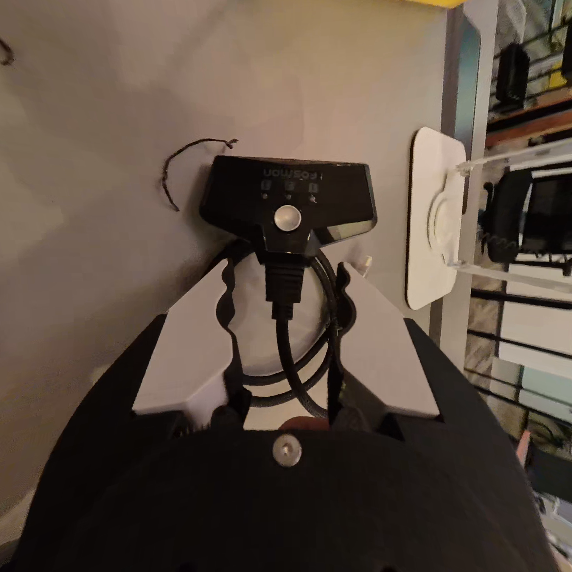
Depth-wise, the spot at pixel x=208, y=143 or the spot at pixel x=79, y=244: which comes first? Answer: the spot at pixel x=79, y=244
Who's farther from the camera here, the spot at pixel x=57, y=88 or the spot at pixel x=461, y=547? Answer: the spot at pixel x=57, y=88
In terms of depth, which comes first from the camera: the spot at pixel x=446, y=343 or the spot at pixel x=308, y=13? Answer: the spot at pixel x=308, y=13
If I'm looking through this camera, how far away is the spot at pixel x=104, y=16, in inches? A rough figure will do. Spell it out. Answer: four inches
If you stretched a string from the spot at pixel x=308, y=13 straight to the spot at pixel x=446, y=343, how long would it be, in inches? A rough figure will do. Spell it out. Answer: nineteen inches
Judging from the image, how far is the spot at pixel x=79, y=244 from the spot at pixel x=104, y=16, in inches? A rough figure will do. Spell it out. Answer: four inches
